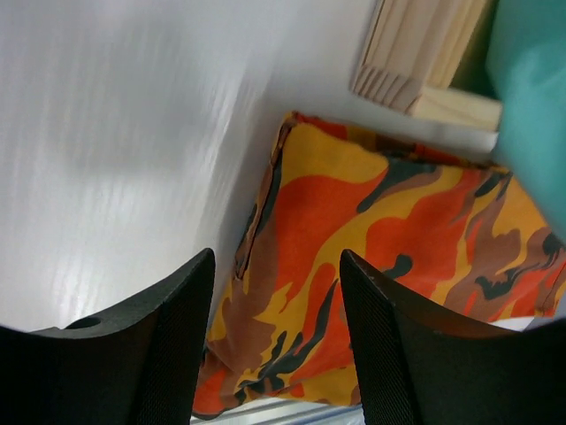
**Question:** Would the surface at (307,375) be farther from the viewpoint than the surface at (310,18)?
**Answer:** yes

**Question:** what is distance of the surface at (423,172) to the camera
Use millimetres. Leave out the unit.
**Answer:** 213

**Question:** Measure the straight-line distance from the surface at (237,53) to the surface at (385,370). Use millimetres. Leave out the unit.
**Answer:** 146

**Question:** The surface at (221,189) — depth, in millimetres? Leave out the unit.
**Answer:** 196

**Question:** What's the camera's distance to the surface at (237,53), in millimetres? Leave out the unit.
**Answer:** 163

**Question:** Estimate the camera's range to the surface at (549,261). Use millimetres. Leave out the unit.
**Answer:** 386

